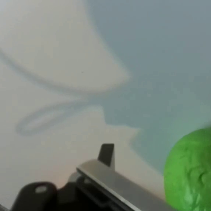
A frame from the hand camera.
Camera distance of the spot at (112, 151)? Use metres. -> 0.146 m
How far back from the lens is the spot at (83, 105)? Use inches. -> 8.9 in
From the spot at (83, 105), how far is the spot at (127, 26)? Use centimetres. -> 8.0 cm
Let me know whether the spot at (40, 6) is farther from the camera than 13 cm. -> Yes
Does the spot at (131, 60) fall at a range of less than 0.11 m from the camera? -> No
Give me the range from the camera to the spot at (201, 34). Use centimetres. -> 16.2 cm
